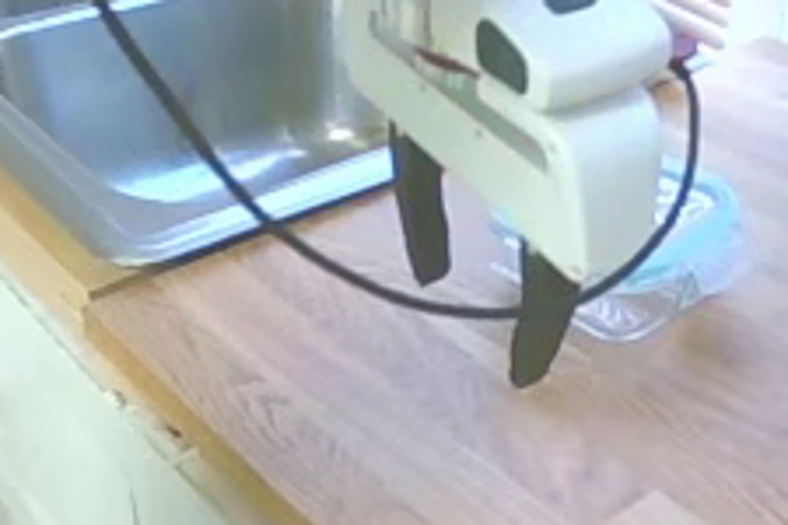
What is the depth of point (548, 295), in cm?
61.1
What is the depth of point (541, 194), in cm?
56.0
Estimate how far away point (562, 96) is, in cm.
51.2
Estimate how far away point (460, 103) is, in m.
0.60
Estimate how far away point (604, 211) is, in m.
0.54
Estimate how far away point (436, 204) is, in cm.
68.4
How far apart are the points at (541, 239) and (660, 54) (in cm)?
9.3
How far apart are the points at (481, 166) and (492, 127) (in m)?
0.02
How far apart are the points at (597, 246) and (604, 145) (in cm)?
4.3
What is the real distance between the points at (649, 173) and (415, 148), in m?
0.15
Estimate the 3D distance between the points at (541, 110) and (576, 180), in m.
0.03
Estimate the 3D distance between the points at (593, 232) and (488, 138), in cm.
7.0
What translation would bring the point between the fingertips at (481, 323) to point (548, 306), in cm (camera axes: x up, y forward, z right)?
1.4, -6.8, 3.1
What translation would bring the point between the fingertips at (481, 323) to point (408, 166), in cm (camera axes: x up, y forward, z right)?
7.8, -0.9, -3.6
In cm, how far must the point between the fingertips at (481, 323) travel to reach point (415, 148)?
9.4
